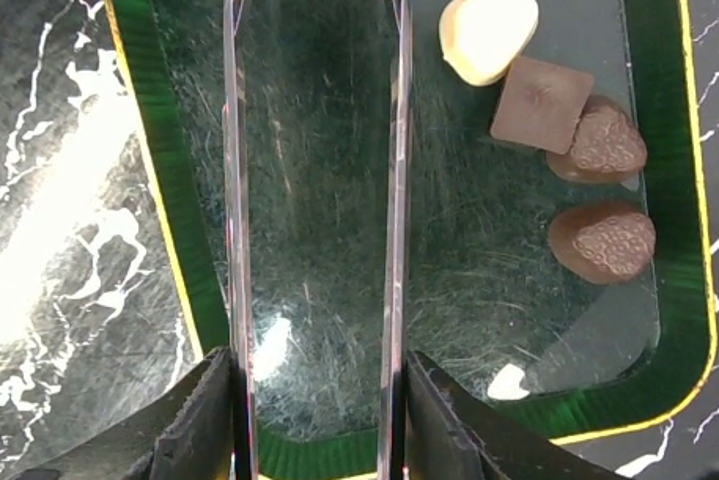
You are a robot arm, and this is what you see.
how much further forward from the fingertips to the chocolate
About 0.11 m.
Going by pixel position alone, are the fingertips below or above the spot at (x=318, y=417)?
Above.
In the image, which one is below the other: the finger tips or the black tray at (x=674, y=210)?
The finger tips.
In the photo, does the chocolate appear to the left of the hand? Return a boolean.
False
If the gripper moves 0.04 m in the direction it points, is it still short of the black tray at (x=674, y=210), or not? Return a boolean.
True
